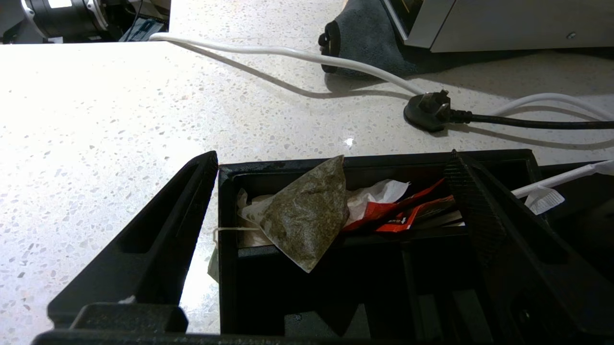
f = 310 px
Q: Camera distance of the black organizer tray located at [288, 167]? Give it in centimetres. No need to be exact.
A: About 14 centimetres
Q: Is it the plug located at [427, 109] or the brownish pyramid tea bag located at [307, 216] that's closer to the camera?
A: The brownish pyramid tea bag
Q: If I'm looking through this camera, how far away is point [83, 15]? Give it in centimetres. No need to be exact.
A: About 90 centimetres
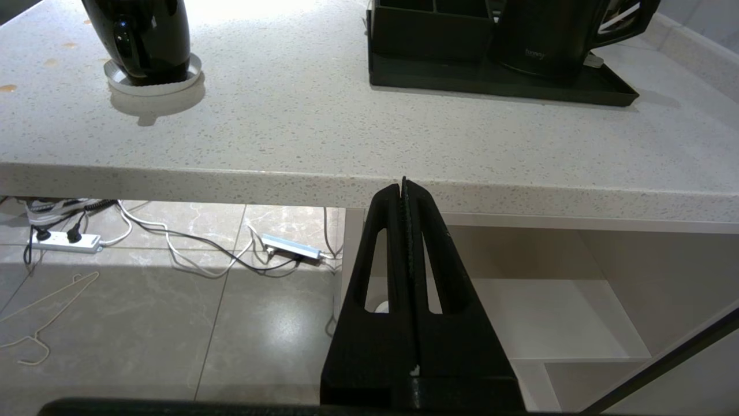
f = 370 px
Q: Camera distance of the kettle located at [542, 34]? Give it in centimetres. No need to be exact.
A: About 48 centimetres
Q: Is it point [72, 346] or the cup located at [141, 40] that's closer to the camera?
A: The cup located at [141, 40]
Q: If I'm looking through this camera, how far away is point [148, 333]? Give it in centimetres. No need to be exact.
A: About 110 centimetres
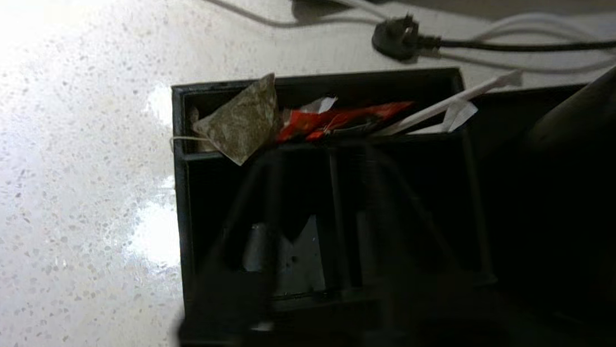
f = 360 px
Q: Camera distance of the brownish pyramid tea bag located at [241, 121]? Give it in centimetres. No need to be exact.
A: About 18 centimetres
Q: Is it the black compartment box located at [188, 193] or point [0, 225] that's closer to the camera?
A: The black compartment box located at [188, 193]
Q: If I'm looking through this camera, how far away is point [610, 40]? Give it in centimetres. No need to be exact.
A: About 36 centimetres
